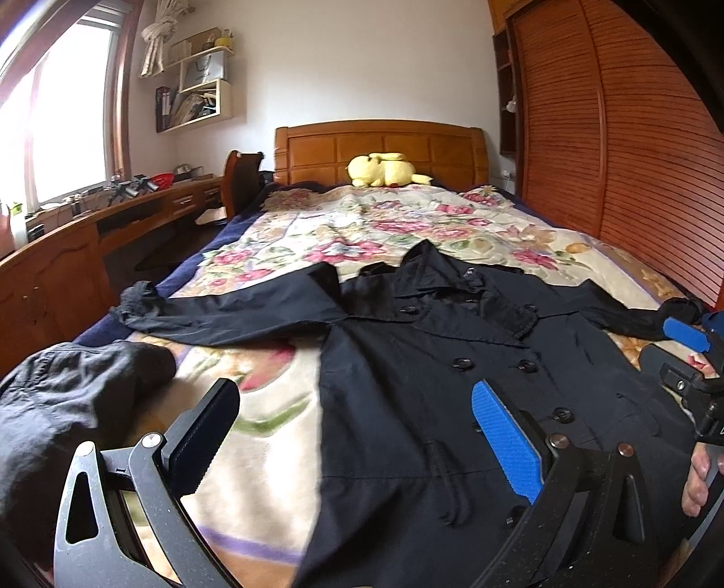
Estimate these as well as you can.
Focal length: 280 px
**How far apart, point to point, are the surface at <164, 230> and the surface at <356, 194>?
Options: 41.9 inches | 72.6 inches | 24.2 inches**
41.9 inches

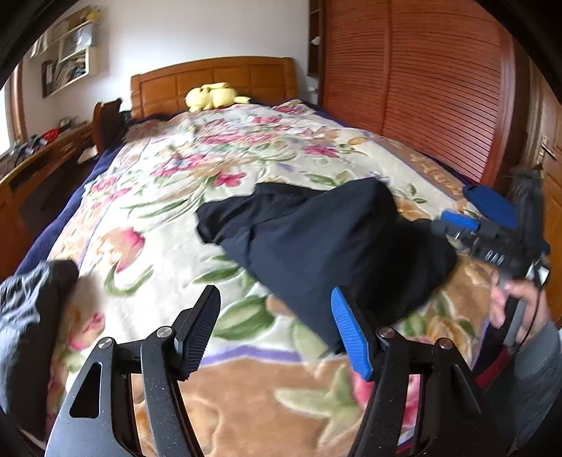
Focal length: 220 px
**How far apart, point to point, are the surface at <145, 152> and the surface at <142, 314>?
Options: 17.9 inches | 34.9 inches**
34.9 inches

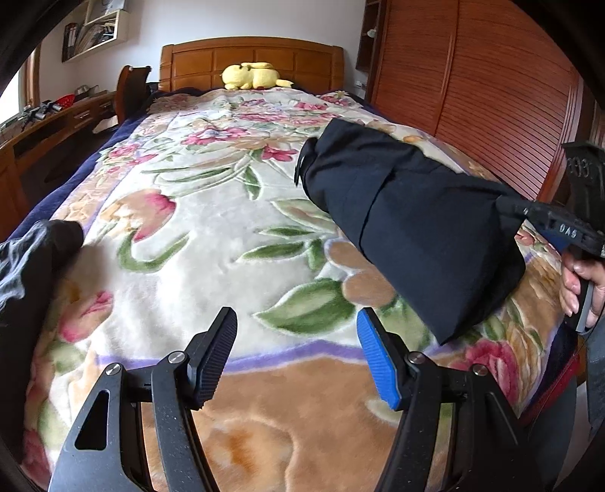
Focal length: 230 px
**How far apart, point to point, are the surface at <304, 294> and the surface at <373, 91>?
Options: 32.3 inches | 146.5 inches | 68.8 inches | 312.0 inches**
68.8 inches

